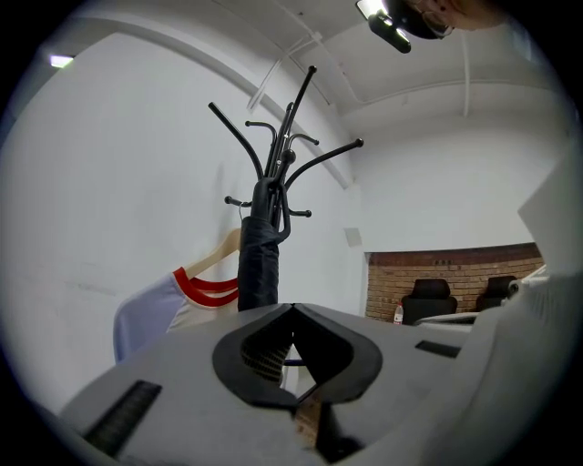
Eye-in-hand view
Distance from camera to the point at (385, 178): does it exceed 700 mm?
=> Yep
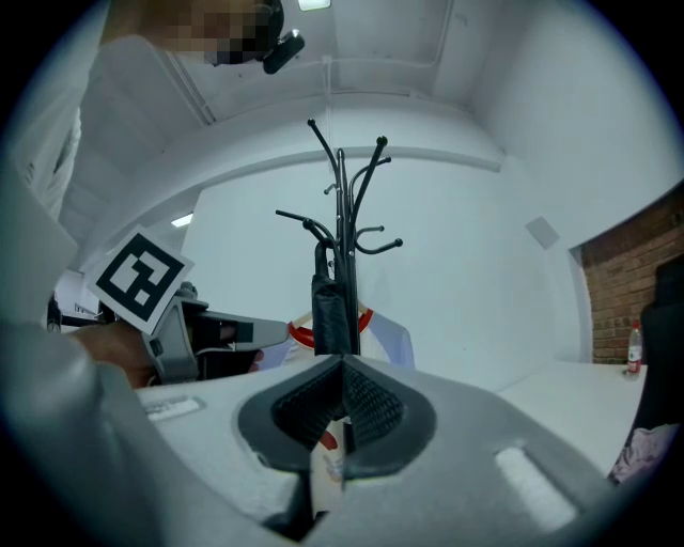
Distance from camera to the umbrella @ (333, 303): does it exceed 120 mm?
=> Yep
